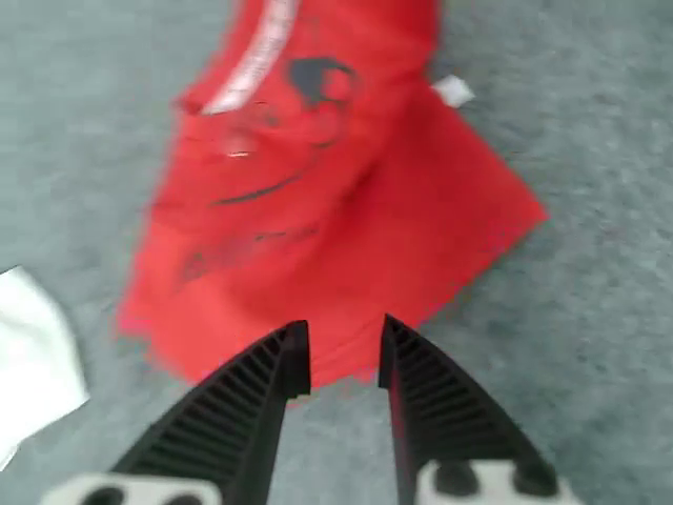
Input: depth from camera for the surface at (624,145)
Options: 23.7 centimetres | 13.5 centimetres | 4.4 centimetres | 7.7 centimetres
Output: 23.7 centimetres
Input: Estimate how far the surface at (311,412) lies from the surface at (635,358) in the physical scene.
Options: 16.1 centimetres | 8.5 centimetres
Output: 16.1 centimetres
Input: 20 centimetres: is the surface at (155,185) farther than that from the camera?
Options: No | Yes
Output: Yes
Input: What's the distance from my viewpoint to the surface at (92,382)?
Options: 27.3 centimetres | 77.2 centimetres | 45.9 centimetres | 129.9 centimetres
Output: 27.3 centimetres
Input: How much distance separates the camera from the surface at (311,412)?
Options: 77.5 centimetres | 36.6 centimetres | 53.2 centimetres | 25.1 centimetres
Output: 25.1 centimetres
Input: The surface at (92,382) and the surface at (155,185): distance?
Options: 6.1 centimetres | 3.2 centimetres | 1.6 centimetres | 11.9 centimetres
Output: 11.9 centimetres
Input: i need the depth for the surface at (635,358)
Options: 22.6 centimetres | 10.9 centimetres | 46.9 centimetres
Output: 22.6 centimetres
